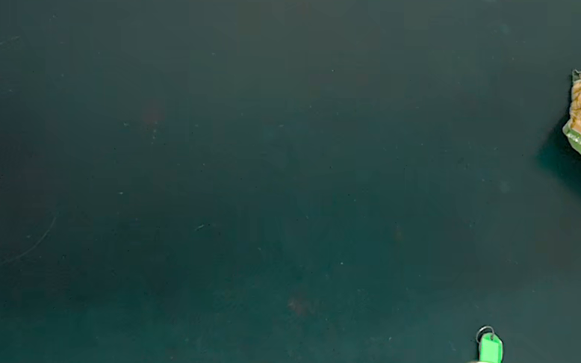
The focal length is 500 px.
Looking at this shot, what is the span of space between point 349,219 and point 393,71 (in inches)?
6.73

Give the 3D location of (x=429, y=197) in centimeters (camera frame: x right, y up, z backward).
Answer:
(13.5, -1.4, -46.8)

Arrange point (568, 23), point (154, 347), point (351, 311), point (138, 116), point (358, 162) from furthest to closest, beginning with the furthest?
point (568, 23), point (358, 162), point (138, 116), point (351, 311), point (154, 347)

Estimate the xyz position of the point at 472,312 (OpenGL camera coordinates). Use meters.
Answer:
(0.165, -0.111, -0.428)

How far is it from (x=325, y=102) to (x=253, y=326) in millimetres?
206

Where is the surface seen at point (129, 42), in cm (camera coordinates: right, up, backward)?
(-12.8, 10.8, -46.2)

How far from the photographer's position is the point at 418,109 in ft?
1.67

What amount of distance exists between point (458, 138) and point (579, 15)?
32.9 cm

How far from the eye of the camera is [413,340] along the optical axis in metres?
0.41

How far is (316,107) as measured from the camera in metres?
0.48

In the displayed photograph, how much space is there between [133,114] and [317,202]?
0.16 meters

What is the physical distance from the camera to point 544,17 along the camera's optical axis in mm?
629

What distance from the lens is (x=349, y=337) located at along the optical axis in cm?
39.7

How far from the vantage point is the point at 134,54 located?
46.0cm

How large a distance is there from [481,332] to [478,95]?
0.819ft

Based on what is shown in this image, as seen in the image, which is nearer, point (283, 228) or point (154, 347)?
point (154, 347)

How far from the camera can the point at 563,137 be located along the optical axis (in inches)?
21.48

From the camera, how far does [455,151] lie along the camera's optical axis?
0.50 metres

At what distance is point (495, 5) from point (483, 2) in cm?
1.9

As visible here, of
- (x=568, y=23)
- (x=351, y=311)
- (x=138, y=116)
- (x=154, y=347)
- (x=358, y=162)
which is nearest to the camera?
(x=154, y=347)

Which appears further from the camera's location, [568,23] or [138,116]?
[568,23]

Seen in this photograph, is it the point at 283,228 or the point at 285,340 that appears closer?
the point at 285,340

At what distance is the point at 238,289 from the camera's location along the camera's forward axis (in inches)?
15.57
